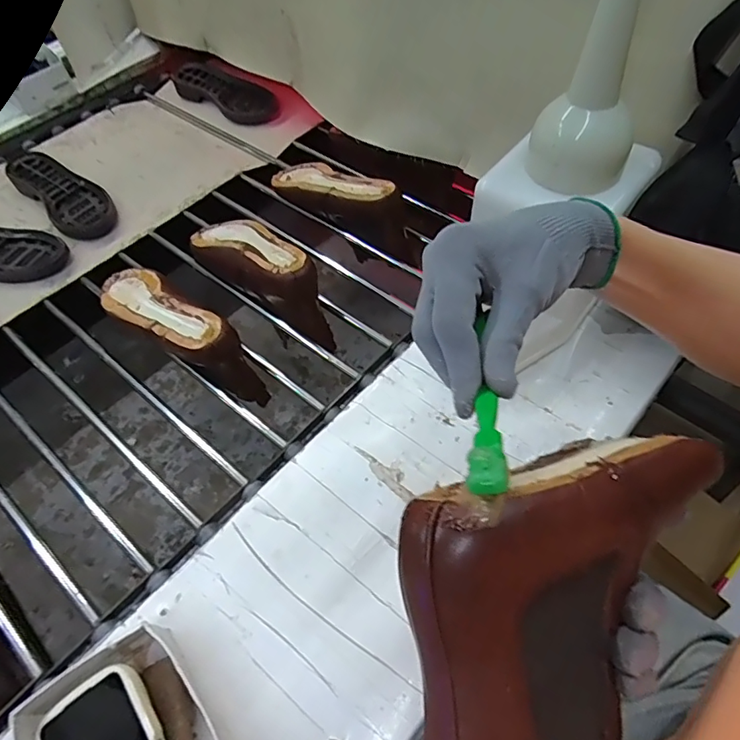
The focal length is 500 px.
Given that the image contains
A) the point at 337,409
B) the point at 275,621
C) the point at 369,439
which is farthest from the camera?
the point at 337,409

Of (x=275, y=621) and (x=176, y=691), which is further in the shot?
(x=275, y=621)

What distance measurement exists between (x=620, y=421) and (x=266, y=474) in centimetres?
37.4

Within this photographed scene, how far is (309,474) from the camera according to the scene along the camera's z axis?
1.641 feet

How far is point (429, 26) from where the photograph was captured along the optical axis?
61.0 centimetres

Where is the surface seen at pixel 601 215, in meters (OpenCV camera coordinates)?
(0.132, -0.087, 0.279)

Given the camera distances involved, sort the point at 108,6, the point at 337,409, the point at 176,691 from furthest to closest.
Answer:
the point at 108,6
the point at 337,409
the point at 176,691

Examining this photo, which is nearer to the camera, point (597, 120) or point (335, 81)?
point (597, 120)

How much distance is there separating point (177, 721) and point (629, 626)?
13.00 inches

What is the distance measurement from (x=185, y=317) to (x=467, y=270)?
430 millimetres

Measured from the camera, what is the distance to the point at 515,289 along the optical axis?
0.828 ft

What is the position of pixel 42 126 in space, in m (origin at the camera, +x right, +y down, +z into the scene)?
(-0.614, -0.456, 0.943)

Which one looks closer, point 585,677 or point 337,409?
point 585,677

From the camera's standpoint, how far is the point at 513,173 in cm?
48.7

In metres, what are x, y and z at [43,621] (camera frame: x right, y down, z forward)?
(-0.408, 0.314, 0.644)

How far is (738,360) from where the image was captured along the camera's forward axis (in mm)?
319

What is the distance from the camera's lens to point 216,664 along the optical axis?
419mm

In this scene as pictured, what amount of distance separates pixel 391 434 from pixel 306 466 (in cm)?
9.2

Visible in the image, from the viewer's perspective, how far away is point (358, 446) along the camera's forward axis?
0.514 meters

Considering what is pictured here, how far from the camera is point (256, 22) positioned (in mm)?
791

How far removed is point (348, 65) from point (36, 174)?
536 mm

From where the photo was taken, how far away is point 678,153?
49.8cm

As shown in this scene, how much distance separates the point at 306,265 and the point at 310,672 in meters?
0.412
